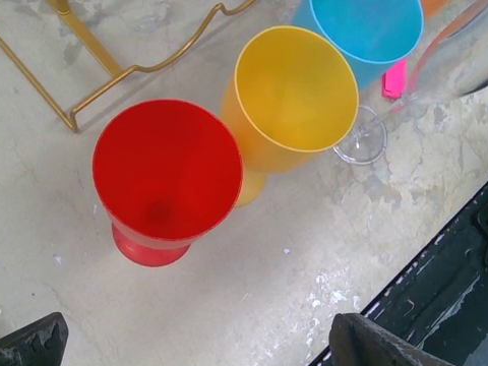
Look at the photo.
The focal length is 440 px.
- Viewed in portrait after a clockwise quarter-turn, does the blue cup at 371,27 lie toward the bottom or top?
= bottom
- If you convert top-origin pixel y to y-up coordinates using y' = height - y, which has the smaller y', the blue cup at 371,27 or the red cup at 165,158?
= the red cup
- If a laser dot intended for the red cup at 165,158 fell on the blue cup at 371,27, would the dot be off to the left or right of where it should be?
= right
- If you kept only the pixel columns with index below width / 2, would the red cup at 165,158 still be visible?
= yes
